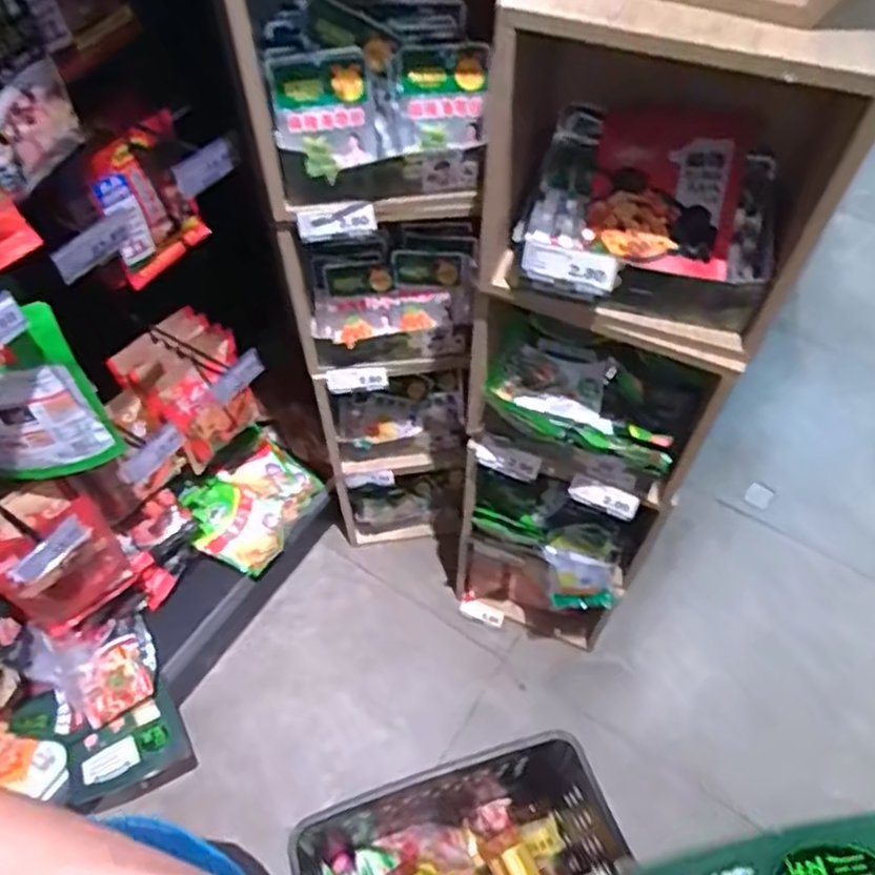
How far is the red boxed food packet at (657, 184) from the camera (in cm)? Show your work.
Edge pixels: (681, 110), (655, 271)
Actual size ≈ 16.9 cm
Apparent size = √((681 − 655)² + (271 − 110)²) = 163 px
Focal length ≈ 720 px
Depth = focal length × actual size / apparent size = 720 × 16.9 / 163 = 74.7 cm
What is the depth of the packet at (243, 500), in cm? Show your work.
Edge pixels: (290, 455), (200, 552)
Actual size ≈ 27.6 cm
Apparent size = √((290 − 200)² + (552 − 455)²) = 132 px
Depth = focal length × actual size / apparent size = 720 × 27.6 / 132 = 150.5 cm
